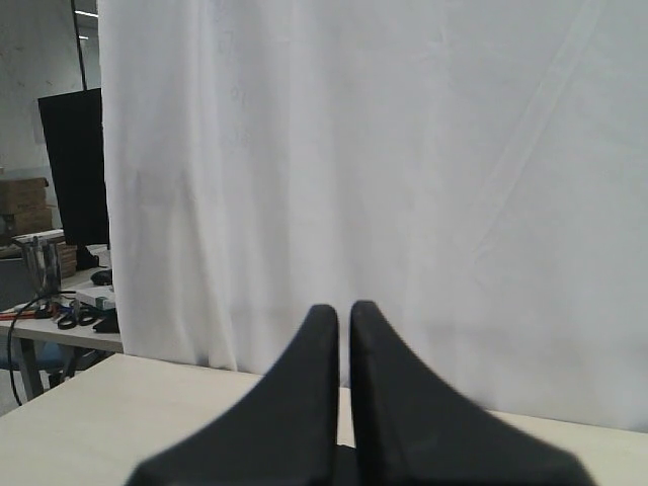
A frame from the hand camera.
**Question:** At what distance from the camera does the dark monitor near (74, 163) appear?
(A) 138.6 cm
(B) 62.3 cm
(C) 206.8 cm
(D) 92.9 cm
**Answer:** (A)

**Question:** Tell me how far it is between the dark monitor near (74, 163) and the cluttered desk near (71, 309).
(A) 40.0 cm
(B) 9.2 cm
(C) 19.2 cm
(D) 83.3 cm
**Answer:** (A)

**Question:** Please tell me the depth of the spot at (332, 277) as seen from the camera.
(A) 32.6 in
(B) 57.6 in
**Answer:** (A)

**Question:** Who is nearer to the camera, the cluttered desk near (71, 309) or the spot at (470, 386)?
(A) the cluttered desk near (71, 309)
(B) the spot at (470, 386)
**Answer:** (B)

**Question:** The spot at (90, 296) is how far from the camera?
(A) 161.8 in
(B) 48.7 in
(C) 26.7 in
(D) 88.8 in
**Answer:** (B)

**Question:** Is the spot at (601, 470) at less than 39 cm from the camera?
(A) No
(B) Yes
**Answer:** (A)

